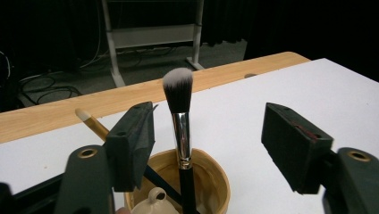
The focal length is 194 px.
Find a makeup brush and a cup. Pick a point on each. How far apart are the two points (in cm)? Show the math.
Makeup brush: at (177, 92), depth ≈ 14.7 cm
Cup: at (210, 179), depth ≈ 16.6 cm
Difference across the image ≈ 7.8 cm
Depth difference = 16.6 − 14.7 = 1.9 cm
Total distance = √(difference across the image² + depth difference²) = √(7.8² + 1.9²) = 8.0 cm
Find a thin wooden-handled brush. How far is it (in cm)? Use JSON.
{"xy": [91, 123], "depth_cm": 14.0}
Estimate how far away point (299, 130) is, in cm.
7.5
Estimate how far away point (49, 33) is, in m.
1.239
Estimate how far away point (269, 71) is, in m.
0.454
